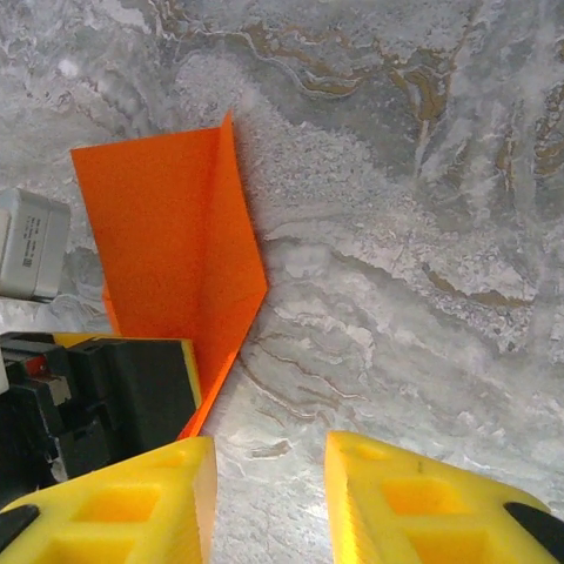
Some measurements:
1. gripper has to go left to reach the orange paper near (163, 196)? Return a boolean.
True
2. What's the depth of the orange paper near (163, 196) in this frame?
25.4 centimetres.
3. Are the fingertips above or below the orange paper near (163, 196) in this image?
Below.
